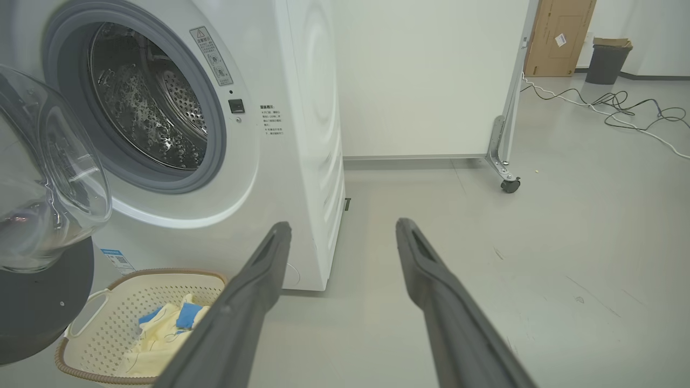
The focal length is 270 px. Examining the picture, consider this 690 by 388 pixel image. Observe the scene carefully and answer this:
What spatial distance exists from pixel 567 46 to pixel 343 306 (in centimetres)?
301.6

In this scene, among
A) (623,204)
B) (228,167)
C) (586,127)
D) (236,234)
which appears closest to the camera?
(228,167)

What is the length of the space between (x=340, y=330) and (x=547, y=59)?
294.8 centimetres

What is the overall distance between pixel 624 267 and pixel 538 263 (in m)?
0.208

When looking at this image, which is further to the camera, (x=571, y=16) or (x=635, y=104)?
(x=571, y=16)

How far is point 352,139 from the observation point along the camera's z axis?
108.4 centimetres

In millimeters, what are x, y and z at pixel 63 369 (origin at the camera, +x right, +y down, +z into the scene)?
(-466, 293, 415)

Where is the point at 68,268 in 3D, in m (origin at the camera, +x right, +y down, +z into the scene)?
(-0.422, 0.115, 0.394)

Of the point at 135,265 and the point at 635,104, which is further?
the point at 635,104

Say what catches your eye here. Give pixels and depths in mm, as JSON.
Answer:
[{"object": "castor", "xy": [509, 185], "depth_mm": 946}]

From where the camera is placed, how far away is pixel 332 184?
0.713 metres

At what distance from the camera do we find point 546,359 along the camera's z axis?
1.650 ft

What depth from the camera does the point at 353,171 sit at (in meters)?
1.196

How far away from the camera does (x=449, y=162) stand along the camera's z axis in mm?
1194

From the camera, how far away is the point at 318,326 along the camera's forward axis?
0.599m

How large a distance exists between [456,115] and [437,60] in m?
0.215

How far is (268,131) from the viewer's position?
1.384 feet

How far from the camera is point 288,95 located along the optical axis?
389 mm
